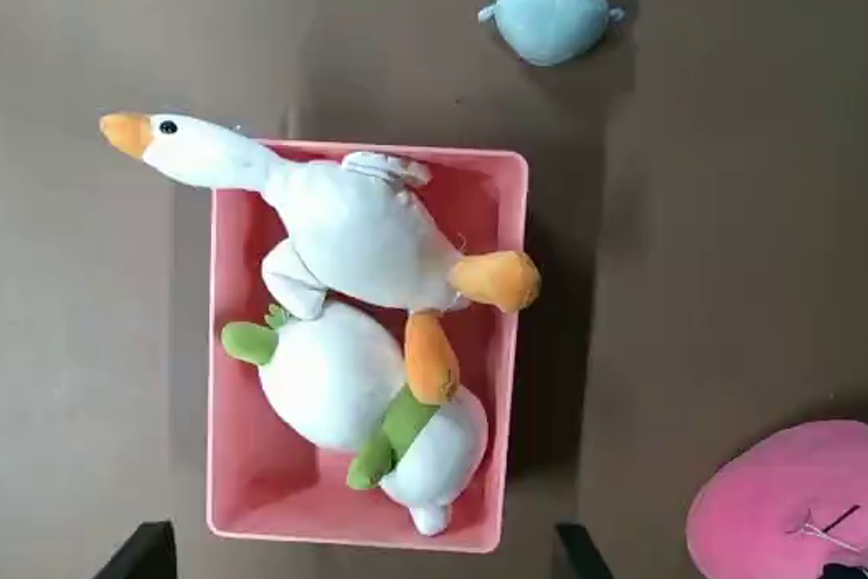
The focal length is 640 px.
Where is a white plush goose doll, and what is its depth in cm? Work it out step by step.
Position in the image: (365, 241)
Edges: (263, 272), (369, 152)
Apparent size = √((369 − 263)² + (272 − 152)²) = 160 px
True size ≈ 12.9 cm
Distance from the camera = focal length × true size ÷ apparent size = 640 × 12.9 ÷ 160 = 51.6 cm
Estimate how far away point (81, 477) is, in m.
0.63
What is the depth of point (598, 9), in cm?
51.4
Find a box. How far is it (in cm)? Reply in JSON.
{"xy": [274, 485], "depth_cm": 59.8}
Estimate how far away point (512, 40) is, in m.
0.53
